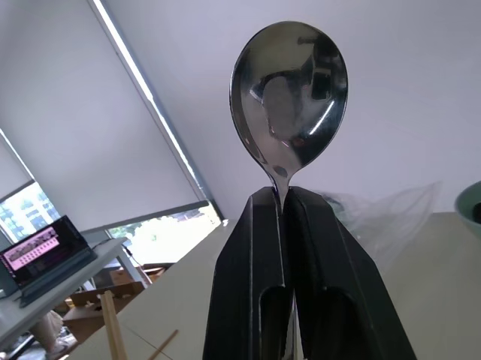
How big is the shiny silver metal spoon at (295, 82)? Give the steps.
Physical span ≈ 4.9 cm
Endpoints: (248, 150), (328, 37)
Span in pixels = √((328 − 248)² + (150 − 37)²) = 138 px
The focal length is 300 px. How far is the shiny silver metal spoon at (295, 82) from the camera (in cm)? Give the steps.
Depth = focal length × physical span / span in pixels = 300 × 4.9 / 138 = 10.7 cm
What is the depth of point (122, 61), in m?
0.97
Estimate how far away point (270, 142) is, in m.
0.11
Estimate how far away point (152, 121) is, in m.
1.06
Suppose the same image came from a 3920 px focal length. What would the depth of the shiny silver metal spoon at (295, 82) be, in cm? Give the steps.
Depth = focal length × physical span / span in pixels = 3920 × 4.9 / 138 = 139.2 cm
